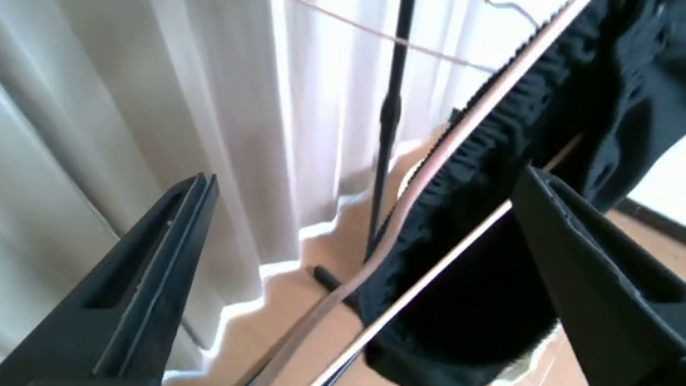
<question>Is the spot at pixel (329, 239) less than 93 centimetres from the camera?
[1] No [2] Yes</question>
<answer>1</answer>
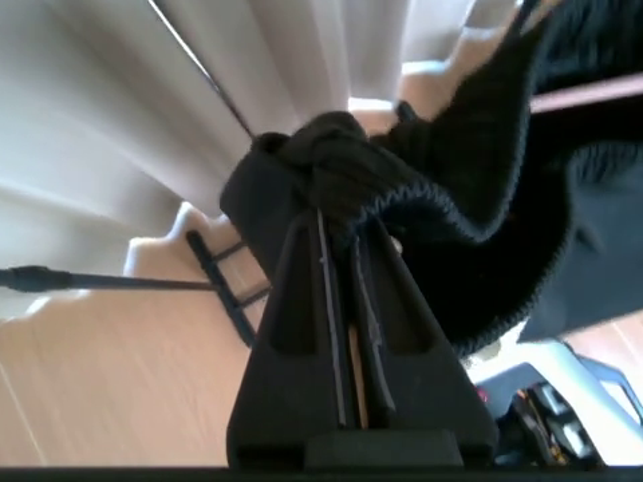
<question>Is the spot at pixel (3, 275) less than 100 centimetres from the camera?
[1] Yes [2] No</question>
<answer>1</answer>
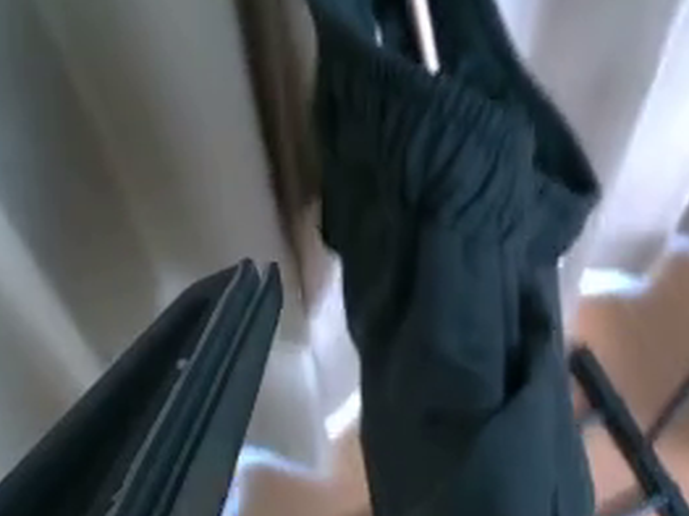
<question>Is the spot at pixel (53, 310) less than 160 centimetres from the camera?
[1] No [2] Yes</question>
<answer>2</answer>
